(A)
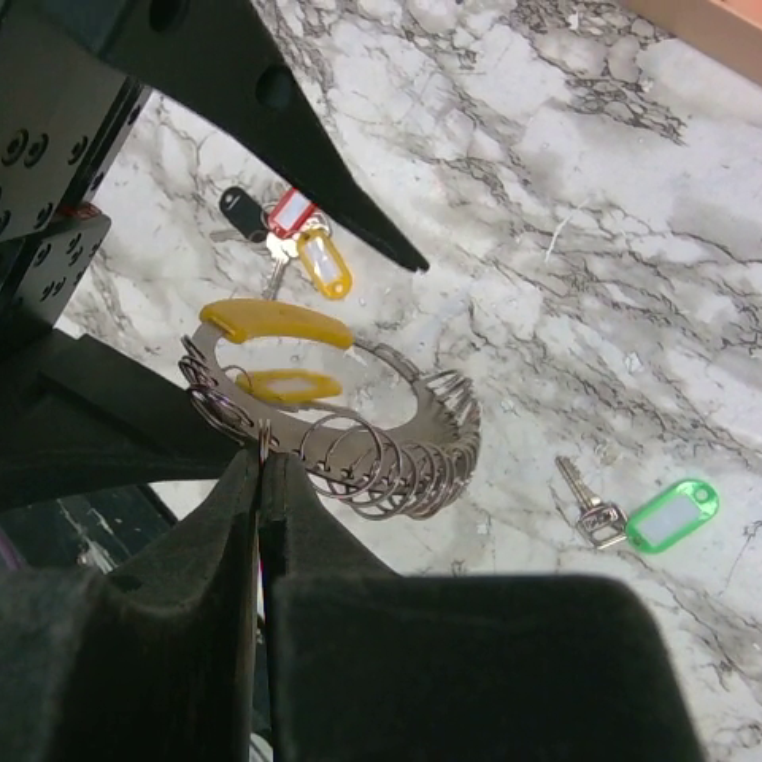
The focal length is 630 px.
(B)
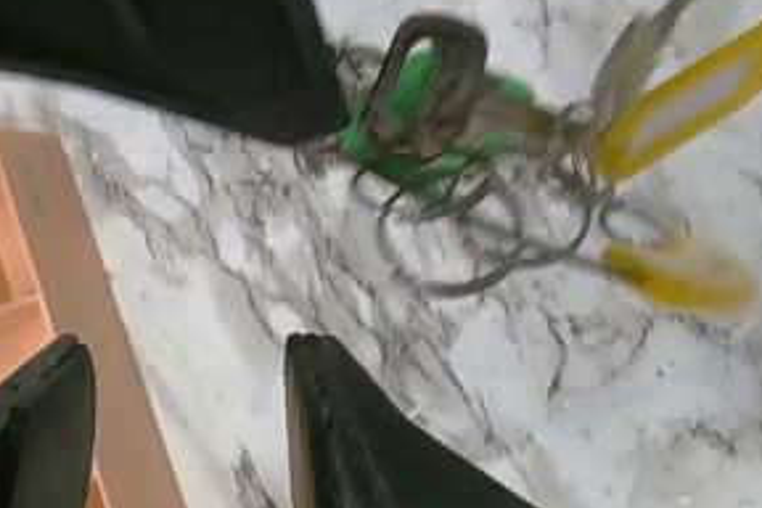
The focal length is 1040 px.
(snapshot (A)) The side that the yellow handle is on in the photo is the left.
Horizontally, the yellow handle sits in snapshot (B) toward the right.
